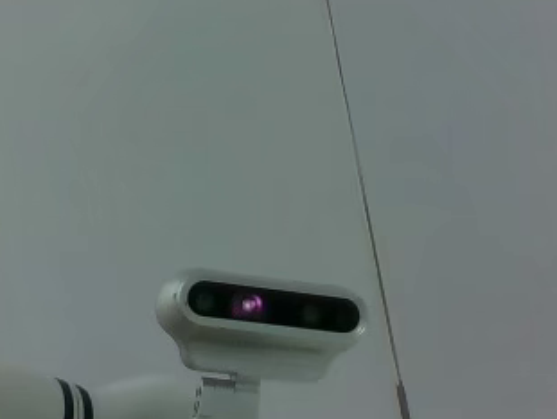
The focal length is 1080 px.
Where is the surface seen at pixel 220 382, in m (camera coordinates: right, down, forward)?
(-0.030, 0.090, 0.566)

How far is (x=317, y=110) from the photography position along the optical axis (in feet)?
2.636

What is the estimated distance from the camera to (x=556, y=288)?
80.9cm

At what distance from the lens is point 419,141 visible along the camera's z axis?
2.639ft

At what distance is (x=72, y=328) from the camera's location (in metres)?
0.814

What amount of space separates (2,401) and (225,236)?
0.970 feet

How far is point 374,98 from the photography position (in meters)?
0.803

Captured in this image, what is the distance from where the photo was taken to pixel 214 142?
0.807 metres

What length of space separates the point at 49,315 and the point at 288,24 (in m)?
0.282

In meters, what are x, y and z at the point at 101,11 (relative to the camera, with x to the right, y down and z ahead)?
(-0.132, -0.148, 0.804)

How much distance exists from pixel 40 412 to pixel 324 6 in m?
0.384

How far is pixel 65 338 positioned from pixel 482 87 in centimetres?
35.9

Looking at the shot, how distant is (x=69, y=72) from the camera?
807mm

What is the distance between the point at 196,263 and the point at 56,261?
0.107 metres

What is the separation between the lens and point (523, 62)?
80.0cm

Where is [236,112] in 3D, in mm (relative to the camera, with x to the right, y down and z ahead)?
(-31, -72, 805)

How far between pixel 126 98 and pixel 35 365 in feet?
0.705

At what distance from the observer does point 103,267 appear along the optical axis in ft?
2.665
